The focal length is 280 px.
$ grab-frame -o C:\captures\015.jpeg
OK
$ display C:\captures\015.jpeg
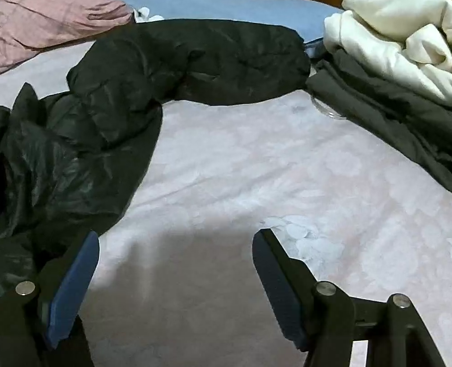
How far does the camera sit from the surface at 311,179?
252 mm from the camera.
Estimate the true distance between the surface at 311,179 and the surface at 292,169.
approx 21 mm
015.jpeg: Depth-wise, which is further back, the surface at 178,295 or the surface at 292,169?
Farther: the surface at 292,169
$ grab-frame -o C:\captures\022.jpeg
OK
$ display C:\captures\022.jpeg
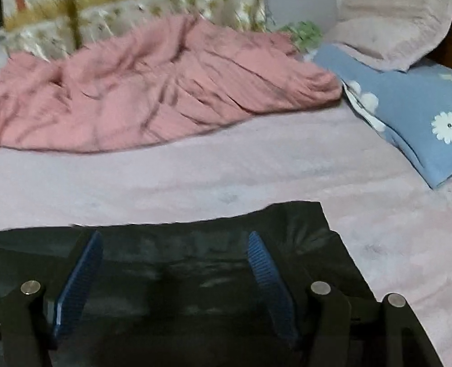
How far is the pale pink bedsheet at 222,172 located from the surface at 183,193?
About 68 mm apart.
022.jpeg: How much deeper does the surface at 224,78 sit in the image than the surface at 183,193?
Around 144 mm, I think.
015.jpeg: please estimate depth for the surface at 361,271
It's roughly 183 mm from the lens.
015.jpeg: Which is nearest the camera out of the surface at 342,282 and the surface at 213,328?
It's the surface at 213,328.
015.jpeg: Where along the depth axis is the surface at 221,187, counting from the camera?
The surface at 221,187 sits about 237 mm away.
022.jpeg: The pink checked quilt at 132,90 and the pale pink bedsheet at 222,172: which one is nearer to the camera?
The nearer one is the pale pink bedsheet.
